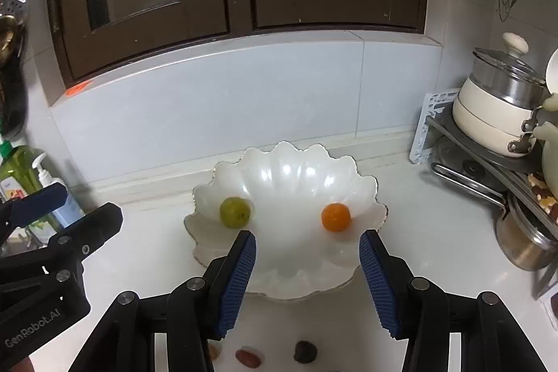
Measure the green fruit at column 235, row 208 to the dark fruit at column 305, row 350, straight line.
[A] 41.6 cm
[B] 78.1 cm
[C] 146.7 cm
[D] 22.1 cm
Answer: D
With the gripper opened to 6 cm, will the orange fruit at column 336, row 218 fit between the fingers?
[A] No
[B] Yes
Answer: B
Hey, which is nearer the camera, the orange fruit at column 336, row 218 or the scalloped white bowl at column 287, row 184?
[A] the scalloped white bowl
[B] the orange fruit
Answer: B
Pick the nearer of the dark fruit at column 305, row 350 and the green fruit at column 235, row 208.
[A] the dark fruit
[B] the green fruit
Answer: A
